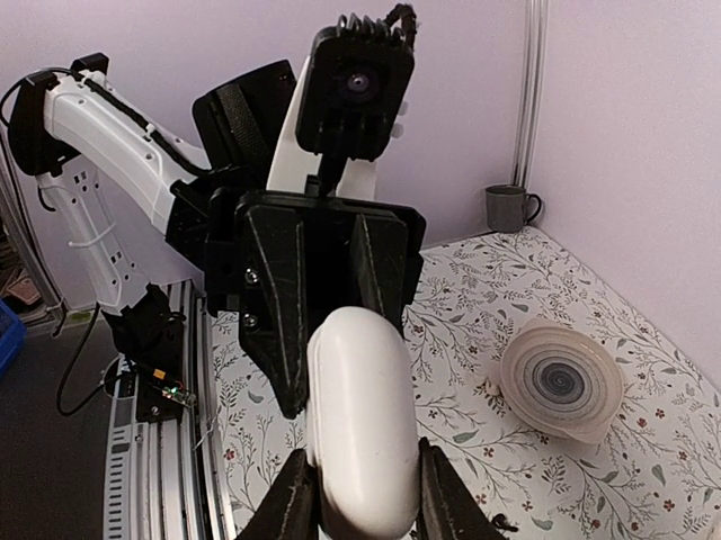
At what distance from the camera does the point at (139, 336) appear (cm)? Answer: I'd say 42.2 cm.
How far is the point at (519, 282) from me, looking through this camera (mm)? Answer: The depth is 655 mm.
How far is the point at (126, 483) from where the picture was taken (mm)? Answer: The point at (126, 483) sits about 364 mm away.
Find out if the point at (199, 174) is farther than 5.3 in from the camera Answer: Yes.
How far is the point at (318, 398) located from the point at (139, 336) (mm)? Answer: Around 430 mm, point to point.
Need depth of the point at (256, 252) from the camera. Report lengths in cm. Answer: It's roughly 13.2 cm from the lens.
